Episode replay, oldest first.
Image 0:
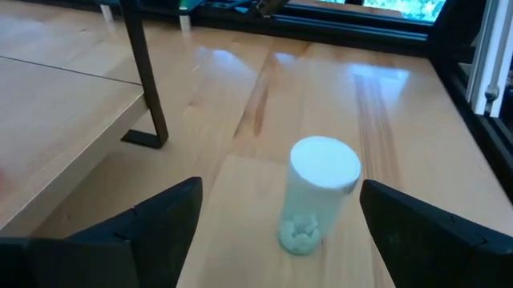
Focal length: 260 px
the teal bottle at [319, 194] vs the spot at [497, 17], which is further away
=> The spot at [497, 17] is further away.
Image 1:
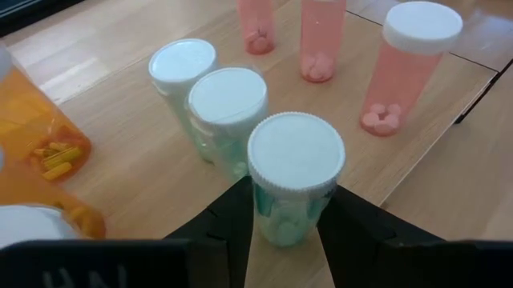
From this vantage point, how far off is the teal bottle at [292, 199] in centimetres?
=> Somewhere near 7.1 cm.
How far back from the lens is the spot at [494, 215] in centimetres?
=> 15.6 cm.
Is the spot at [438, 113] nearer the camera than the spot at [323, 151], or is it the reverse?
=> The spot at [323, 151] is in front.
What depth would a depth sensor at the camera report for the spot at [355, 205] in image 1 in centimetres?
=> 7.7 cm.
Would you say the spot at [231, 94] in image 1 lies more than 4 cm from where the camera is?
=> Yes.
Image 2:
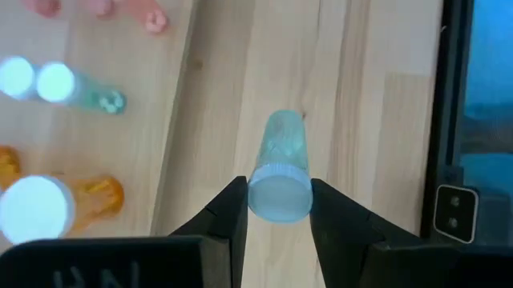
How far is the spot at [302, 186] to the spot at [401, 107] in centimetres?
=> Best guess: 21.0 cm.
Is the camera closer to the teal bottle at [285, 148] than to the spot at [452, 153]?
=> Yes.
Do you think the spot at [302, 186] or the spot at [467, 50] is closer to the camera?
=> The nearer one is the spot at [302, 186].
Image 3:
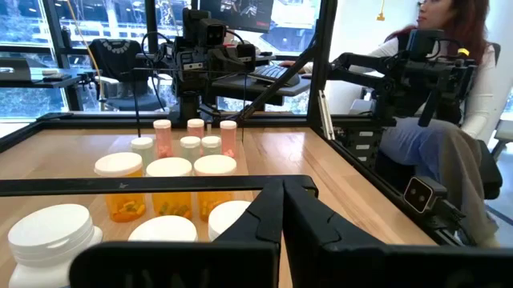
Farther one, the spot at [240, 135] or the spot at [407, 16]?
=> The spot at [407, 16] lies farther out.
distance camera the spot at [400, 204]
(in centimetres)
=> Estimated at 42.0 cm.
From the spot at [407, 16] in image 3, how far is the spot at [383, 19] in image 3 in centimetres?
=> Straight line: 29.9 cm.
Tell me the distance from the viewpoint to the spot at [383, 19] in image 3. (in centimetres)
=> The depth is 246.1 cm.
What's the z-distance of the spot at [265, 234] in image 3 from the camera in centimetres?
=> Around 6.1 cm.
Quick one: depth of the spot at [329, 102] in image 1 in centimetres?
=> 16.0 cm, roughly.
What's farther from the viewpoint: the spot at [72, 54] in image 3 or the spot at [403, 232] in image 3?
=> Farther: the spot at [72, 54] in image 3
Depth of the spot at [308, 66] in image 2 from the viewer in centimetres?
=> Approximately 26.4 cm.
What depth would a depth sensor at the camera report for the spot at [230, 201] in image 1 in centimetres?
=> Its depth is about 8.1 cm.
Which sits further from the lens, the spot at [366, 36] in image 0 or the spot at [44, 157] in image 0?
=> Looks like the spot at [366, 36] in image 0.
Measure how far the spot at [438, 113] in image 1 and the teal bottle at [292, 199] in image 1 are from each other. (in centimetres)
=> About 12.6 cm.
